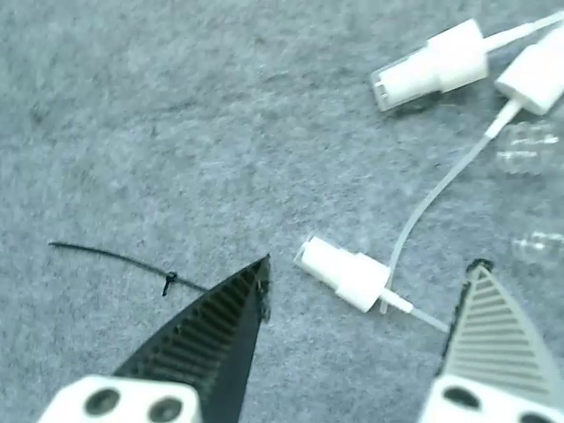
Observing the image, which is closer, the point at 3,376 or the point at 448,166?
the point at 448,166

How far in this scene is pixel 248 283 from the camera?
0.12 meters

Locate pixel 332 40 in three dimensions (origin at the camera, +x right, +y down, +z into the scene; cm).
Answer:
(2.3, -7.5, 17.6)

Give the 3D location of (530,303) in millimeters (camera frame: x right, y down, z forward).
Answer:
(114, 42, 182)

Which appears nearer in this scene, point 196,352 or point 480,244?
point 196,352

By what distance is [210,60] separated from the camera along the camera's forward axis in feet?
0.62

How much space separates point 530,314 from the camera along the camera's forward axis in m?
0.18

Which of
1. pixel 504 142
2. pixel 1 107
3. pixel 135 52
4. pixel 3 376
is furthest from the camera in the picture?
pixel 3 376

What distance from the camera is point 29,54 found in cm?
20.7

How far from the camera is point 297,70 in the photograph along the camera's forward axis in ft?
0.59

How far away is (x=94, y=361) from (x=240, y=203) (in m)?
0.14

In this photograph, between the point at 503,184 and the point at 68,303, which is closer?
the point at 503,184

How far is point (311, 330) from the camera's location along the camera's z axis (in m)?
0.21

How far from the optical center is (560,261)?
6.93 inches

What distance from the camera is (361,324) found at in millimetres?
200

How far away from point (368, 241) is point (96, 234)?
14.7cm

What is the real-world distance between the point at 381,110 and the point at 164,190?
115mm

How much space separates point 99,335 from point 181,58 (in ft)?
0.54

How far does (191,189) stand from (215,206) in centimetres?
1.5

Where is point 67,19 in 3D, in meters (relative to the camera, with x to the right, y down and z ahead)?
(-0.107, -0.096, 0.199)

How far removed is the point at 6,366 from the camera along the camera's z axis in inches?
9.98

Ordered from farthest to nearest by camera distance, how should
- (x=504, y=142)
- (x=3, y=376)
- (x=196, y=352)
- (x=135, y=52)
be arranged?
(x=3, y=376)
(x=135, y=52)
(x=504, y=142)
(x=196, y=352)

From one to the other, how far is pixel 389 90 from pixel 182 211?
116 millimetres
